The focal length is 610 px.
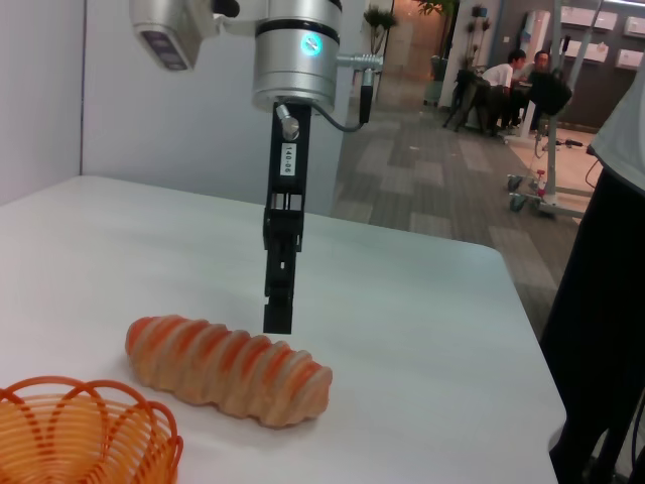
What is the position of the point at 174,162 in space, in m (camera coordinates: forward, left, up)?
(0.861, 0.197, 0.116)

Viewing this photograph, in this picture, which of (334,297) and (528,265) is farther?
(528,265)

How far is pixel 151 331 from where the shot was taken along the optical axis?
0.412 meters

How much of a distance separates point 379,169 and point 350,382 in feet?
11.163

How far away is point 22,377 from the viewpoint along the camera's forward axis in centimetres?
40.1

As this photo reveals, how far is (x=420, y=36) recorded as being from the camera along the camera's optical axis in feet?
16.917

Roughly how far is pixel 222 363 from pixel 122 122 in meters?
0.547

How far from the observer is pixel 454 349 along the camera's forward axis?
1.692 feet

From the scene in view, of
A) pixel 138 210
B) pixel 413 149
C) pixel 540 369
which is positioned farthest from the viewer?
pixel 413 149

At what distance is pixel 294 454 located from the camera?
36.5cm

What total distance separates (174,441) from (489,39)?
540.9 centimetres

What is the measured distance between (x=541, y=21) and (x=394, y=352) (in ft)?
17.125

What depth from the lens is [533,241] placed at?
2869 millimetres

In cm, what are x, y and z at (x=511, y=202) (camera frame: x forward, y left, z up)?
(348.9, -110.4, 24.4)

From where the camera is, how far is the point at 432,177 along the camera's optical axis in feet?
12.321

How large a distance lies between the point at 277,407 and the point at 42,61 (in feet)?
1.783

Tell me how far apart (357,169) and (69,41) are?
2995 millimetres

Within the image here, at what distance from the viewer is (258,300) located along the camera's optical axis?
0.552 metres

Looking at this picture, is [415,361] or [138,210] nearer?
[415,361]

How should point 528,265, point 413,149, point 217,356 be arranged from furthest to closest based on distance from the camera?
point 413,149 → point 528,265 → point 217,356

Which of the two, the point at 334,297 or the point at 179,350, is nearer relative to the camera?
the point at 179,350

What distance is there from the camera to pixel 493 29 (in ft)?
16.840

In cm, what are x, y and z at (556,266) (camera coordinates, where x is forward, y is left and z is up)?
(258.1, -100.4, -8.9)
